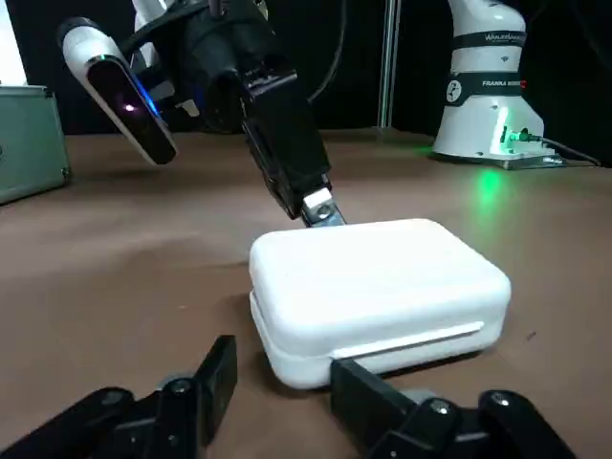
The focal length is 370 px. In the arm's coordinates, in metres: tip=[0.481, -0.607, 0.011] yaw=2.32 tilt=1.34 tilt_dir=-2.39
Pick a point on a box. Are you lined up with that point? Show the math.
Box: at (379, 287)
Spot straight below the gripper: (288, 355)
Error right in the image ≈ 0.037 m
Error up in the image ≈ 0.003 m
Image right, in the arm's axes = (cos(yaw), sin(yaw)) = (cos(2.32), sin(2.32)) = (-0.681, 0.732)
Image up, in the arm's axes = (-sin(yaw), cos(yaw)) = (-0.732, -0.681)
Move = error right × image right + error up × image up = 0.037 × (-0.681, 0.732) + 0.003 × (-0.732, -0.681) = (-0.027, 0.025) m
New position = tip + move = (0.481, -0.607) + (-0.027, 0.025) = (0.454, -0.582) m
Distance to move = √((-0.027)² + 0.025²) = 0.037 m
Lined up (within 0.02 m)? 0.037 ≥ 0.02, so no
